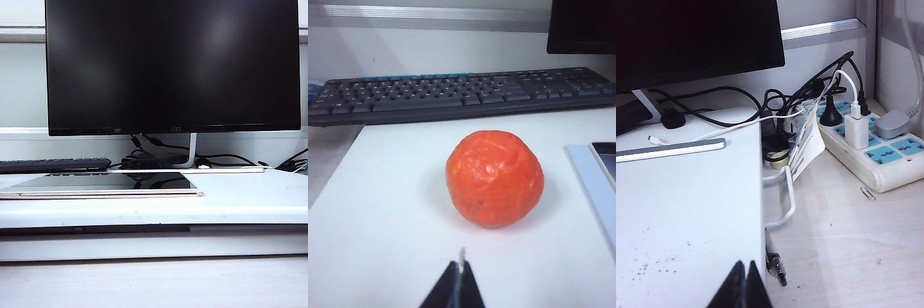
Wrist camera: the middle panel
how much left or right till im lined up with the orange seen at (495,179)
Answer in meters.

right 0.012

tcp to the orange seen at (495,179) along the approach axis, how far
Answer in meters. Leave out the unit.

0.099

